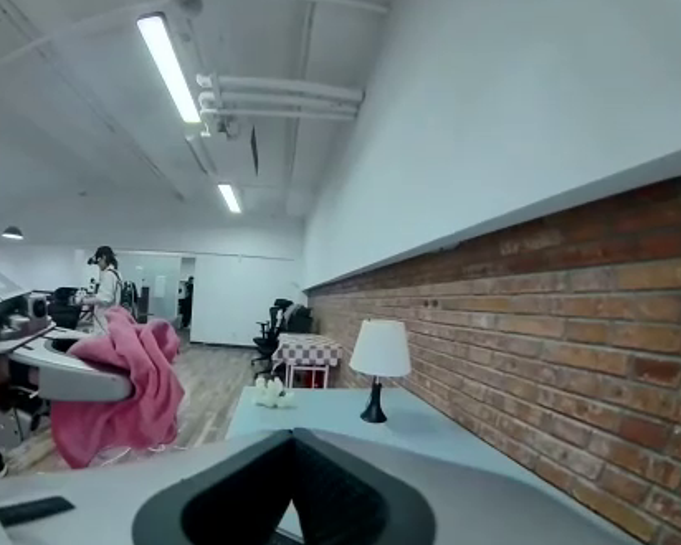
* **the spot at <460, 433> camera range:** 2 ft
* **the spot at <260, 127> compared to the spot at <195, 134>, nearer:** the spot at <195, 134>
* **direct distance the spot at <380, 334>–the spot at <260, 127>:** 8 ft
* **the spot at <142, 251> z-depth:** 13 ft
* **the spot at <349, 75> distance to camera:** 6 ft
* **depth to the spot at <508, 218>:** 2 ft
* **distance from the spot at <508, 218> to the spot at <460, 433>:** 2 ft
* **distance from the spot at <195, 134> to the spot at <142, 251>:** 11 ft
